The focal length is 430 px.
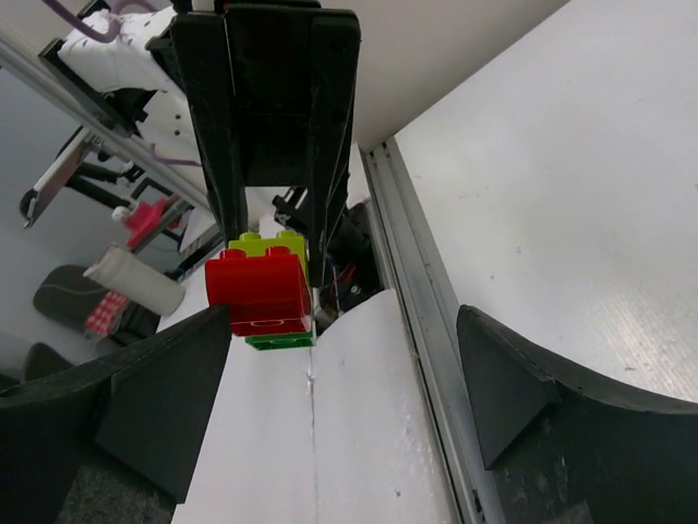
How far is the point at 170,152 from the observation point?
54.7cm

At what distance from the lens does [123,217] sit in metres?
1.399

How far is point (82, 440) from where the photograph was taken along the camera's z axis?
7.1 cm

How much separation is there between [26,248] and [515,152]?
2.872m

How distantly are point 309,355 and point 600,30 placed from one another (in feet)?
1.950

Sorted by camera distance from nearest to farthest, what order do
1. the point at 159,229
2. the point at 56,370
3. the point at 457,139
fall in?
the point at 457,139
the point at 159,229
the point at 56,370

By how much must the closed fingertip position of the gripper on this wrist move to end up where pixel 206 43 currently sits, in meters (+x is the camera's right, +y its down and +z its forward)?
(-0.061, -0.114, 0.037)

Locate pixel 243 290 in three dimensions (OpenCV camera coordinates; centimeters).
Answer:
(-3.9, 1.1, 14.6)

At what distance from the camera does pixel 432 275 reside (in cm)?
52.4

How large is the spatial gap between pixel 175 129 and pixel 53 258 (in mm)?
2625

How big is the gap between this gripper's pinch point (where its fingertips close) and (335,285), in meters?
0.468

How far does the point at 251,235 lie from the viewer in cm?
18.7

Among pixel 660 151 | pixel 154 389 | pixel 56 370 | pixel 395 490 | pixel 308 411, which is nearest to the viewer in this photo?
pixel 154 389

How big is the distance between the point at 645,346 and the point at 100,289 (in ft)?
9.781

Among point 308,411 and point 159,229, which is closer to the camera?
point 308,411

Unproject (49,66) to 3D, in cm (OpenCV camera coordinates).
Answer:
(-31.7, -19.8, 43.4)

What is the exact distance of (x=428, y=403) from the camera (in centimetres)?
42.9

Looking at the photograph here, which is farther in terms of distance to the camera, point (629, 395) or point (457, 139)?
point (457, 139)

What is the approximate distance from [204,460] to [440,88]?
0.729 metres

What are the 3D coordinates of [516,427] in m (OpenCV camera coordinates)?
(0.034, 0.036, 0.092)

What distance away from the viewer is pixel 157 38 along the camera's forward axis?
1.116 ft

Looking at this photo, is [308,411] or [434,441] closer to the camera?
[434,441]

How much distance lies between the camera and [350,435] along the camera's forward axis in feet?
1.502

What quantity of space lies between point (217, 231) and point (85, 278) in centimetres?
206.6

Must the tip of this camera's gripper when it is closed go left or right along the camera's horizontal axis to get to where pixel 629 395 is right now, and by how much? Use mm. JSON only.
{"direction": "right", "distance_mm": 52}

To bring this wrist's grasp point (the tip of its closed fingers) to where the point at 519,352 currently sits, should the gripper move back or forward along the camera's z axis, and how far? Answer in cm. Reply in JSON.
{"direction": "back", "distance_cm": 5.2}

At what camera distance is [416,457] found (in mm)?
393
